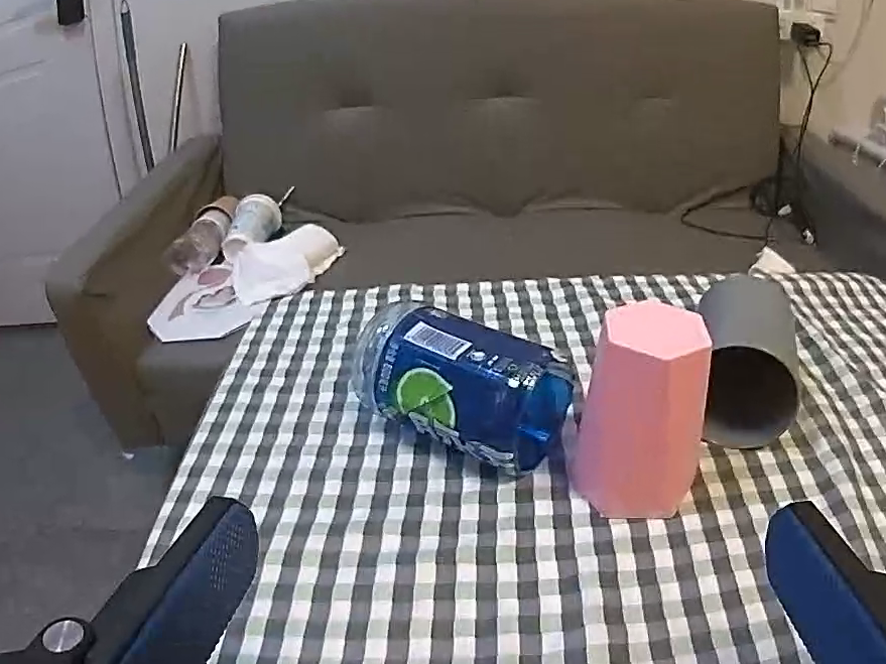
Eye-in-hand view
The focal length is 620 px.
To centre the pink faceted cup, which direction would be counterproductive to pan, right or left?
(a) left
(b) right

a

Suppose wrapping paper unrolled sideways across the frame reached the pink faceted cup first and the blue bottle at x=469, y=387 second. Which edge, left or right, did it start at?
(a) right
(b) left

a

